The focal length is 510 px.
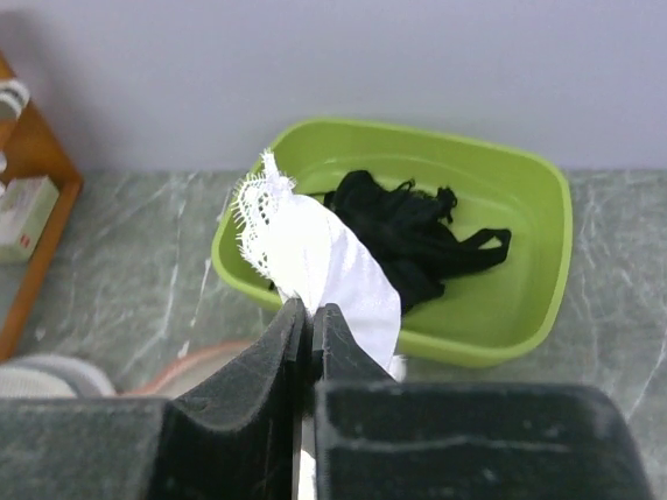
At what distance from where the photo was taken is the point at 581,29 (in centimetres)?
53.6

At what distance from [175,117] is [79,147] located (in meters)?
0.17

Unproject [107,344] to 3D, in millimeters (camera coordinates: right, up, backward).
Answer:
(-254, -106, -566)

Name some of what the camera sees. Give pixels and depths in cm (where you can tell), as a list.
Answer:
- lime-green plastic basin [512,283]: 56.8 cm
- white lace-edged fabric bra [334,266]

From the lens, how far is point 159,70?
2.027ft

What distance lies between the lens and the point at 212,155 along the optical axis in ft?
2.36

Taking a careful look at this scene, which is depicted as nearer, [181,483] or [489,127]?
[181,483]

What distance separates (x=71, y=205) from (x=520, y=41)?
60.1cm

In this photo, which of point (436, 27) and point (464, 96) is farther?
point (464, 96)

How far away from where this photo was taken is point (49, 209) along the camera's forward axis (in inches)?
26.17

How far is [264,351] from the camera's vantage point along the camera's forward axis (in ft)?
0.33

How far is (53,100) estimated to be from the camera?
66.6 cm

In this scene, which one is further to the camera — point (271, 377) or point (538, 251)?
point (538, 251)

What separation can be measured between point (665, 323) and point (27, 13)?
78.3cm

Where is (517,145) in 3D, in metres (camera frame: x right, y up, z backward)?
(0.242, 0.138, -0.664)

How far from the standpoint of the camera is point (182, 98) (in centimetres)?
64.8

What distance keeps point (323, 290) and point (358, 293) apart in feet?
0.05

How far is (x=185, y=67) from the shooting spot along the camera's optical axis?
611 millimetres
